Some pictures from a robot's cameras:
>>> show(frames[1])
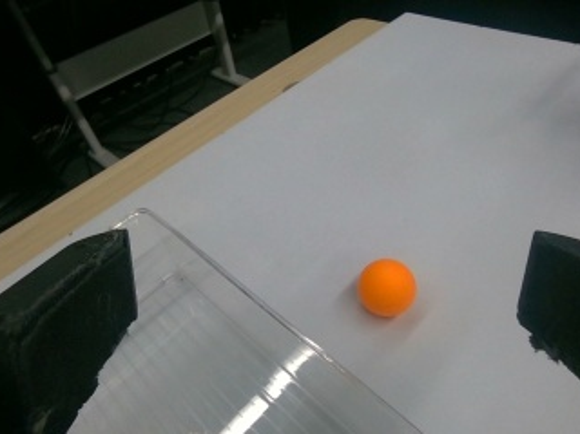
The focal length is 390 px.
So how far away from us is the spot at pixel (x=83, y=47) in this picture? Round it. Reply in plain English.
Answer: I'd estimate 151 cm.
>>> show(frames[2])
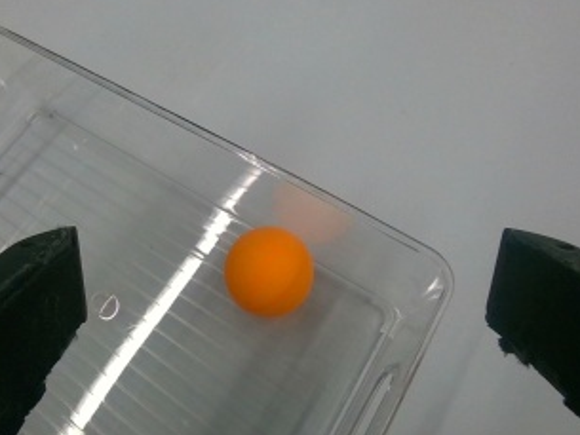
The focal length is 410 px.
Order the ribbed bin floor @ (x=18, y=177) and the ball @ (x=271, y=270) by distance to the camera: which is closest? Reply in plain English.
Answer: The ball is nearer the lens.
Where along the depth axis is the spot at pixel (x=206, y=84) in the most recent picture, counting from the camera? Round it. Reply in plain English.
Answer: Looks like 26 cm.
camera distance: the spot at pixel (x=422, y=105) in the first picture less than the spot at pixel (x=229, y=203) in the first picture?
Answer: No.
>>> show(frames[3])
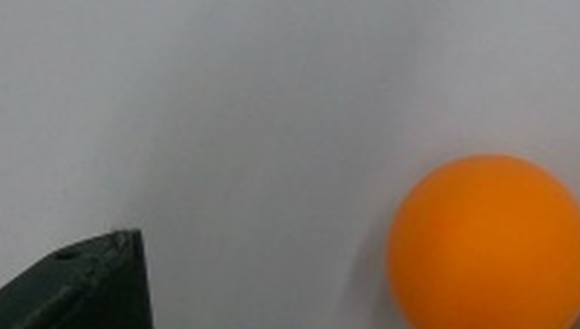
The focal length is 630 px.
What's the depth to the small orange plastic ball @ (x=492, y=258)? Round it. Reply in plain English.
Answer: Close to 10 cm.
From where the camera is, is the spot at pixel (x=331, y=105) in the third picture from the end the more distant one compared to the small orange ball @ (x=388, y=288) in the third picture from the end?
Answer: Yes.
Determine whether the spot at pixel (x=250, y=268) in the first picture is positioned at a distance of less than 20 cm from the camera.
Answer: No.
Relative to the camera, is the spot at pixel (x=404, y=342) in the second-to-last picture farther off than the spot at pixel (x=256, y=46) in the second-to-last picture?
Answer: No.
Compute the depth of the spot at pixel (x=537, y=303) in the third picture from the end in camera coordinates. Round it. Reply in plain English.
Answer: Roughly 8 cm from the viewpoint.
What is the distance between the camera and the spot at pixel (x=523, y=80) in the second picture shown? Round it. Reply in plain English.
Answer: Its depth is about 25 cm.
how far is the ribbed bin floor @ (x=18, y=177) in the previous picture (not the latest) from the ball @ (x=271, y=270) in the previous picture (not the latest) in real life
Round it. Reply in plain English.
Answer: Just about 18 cm.
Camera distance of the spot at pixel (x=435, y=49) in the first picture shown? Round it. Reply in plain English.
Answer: It's about 54 cm away.
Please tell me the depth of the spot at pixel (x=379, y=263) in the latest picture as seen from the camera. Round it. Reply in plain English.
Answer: 14 cm or so.
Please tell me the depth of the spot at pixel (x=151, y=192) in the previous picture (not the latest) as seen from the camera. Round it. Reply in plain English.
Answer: Close to 23 cm.
